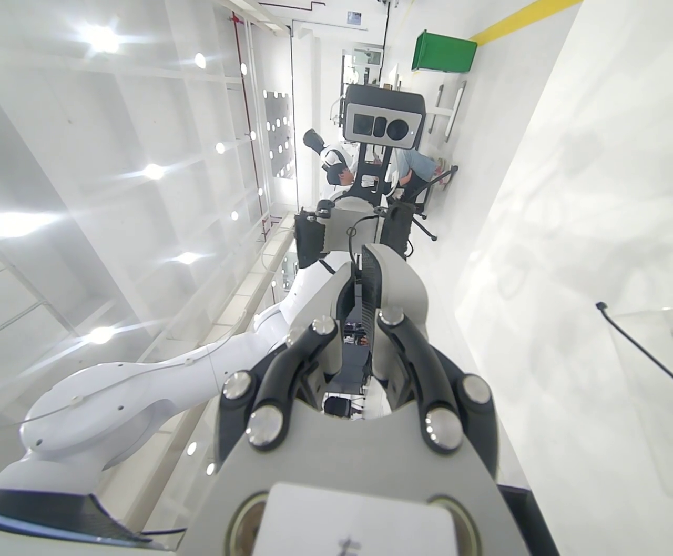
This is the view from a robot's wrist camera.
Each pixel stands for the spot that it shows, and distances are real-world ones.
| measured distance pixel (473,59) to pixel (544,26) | 0.87 m |
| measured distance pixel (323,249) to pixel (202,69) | 6.48 m |
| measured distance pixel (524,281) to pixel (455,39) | 2.49 m |
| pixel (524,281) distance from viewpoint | 0.28 m |
